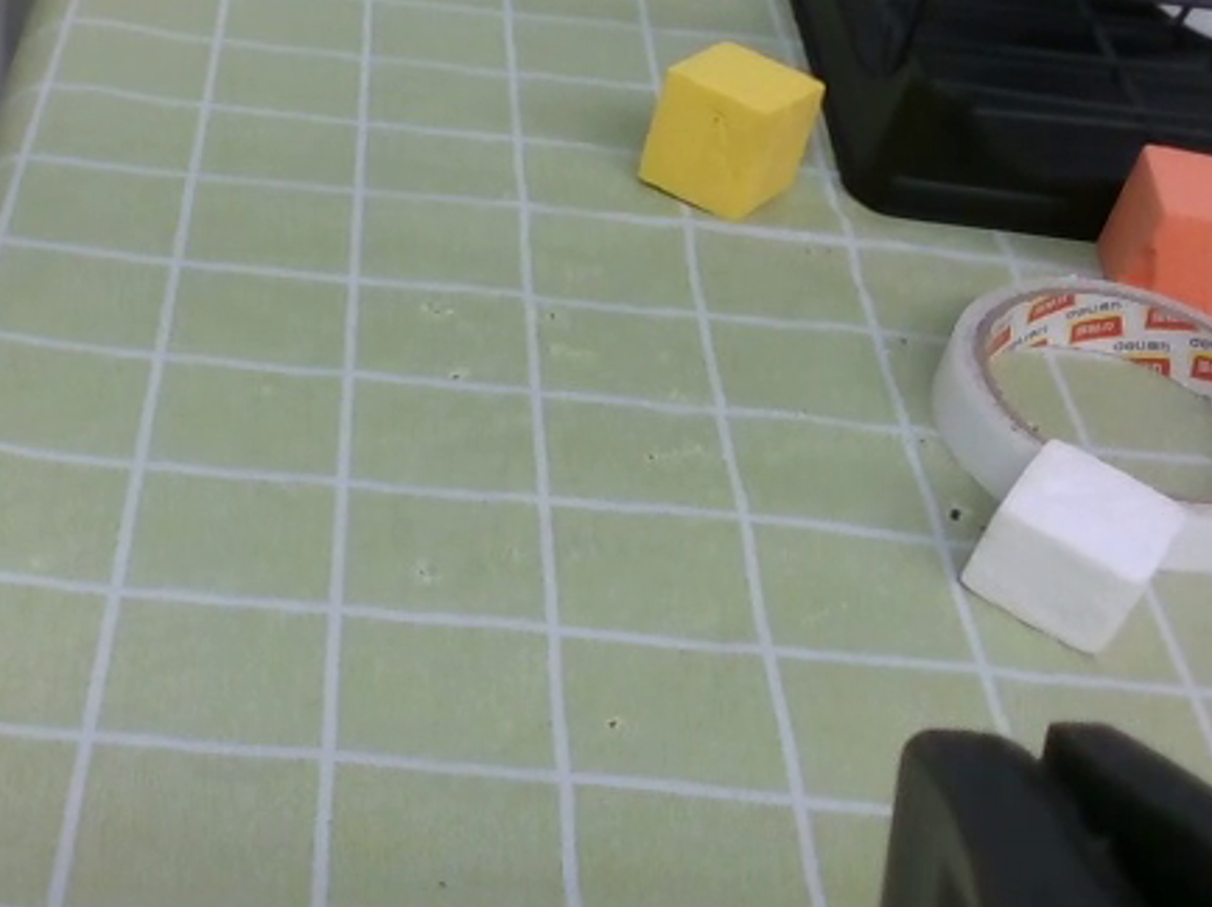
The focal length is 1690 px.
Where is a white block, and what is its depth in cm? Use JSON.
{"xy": [1070, 550], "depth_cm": 37.6}
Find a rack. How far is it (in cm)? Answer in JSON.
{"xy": [1003, 68], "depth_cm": 58.5}
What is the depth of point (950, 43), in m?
0.594
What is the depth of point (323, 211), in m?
0.495
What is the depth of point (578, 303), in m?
0.473
